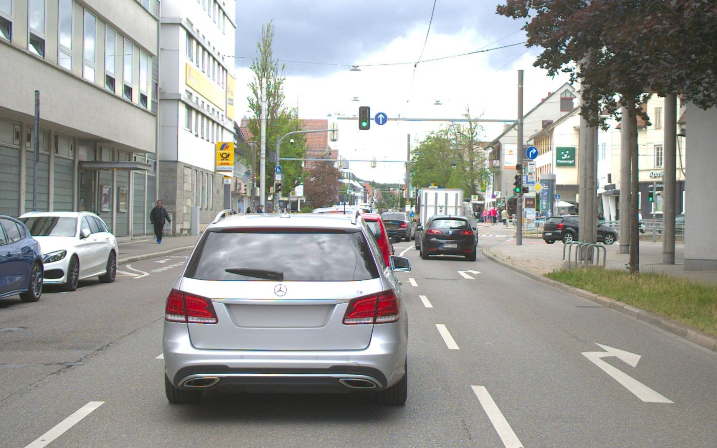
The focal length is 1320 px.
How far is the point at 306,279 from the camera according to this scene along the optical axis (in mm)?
8939

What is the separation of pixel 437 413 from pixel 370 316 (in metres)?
1.23

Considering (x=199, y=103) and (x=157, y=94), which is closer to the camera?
(x=157, y=94)

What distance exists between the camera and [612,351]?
1489 centimetres

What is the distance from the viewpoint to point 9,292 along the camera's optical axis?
1951cm

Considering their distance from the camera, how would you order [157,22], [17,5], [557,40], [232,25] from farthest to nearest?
[232,25] > [157,22] > [17,5] > [557,40]

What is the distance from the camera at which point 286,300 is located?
29.4ft

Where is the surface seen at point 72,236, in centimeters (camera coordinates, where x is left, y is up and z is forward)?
(536, -24, 2463)

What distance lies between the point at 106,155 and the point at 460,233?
14.0m

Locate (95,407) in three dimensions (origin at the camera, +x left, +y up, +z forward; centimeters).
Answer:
(200, -139, 1003)

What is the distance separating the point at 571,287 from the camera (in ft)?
90.1

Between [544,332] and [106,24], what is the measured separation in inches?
1167

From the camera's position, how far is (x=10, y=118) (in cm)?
3515

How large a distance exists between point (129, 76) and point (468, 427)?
39786 millimetres

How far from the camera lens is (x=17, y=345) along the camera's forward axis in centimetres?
1462

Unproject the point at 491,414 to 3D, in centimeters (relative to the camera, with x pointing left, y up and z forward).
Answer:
(-100, -142, 992)

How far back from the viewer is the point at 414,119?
5840cm

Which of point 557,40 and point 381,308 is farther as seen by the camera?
point 557,40

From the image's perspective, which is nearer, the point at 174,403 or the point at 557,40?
the point at 174,403

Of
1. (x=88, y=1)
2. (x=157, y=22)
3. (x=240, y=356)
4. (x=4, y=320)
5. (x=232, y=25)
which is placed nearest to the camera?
(x=240, y=356)

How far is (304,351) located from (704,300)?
13621mm

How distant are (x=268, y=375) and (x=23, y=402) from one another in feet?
8.07

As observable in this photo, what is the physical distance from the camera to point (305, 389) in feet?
29.3
